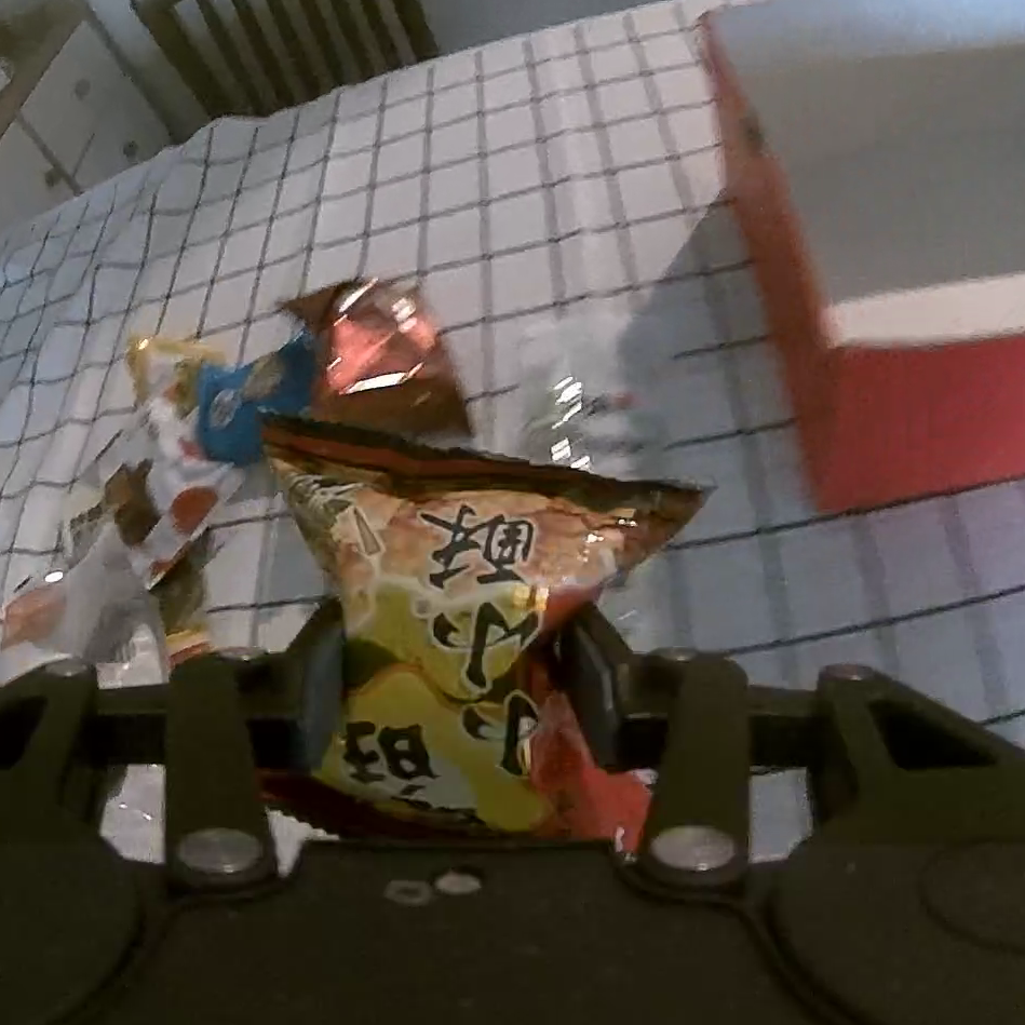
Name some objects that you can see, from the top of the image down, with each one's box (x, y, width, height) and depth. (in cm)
- shiny red snack packet: [284, 279, 187, 156], 35.6 cm
- blue snack packet: [197, 332, 119, 134], 39.3 cm

